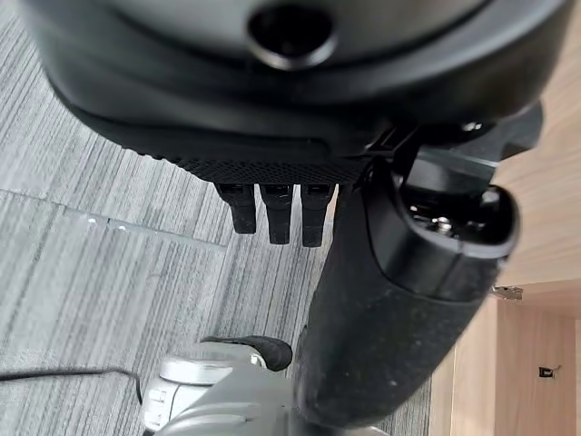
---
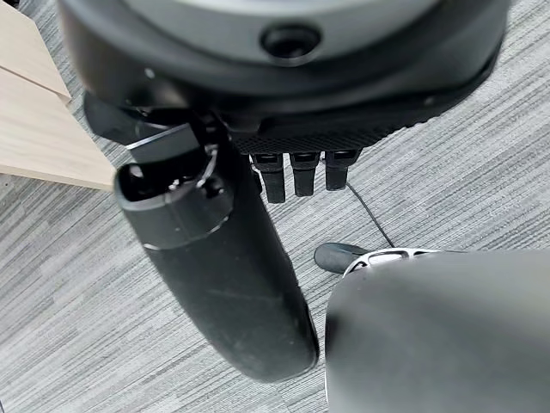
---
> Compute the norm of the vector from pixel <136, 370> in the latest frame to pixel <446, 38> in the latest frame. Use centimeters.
I get 89.6 centimetres.
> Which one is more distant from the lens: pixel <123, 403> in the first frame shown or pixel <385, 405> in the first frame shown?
My answer is pixel <123, 403> in the first frame shown.
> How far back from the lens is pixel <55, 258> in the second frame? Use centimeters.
79.5 centimetres or so.
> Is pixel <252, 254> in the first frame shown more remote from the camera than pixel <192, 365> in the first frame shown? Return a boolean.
True
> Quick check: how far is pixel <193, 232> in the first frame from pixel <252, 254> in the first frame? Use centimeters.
It's about 12.2 centimetres.
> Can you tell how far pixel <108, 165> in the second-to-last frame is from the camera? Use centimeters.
Somewhere near 52.5 centimetres.
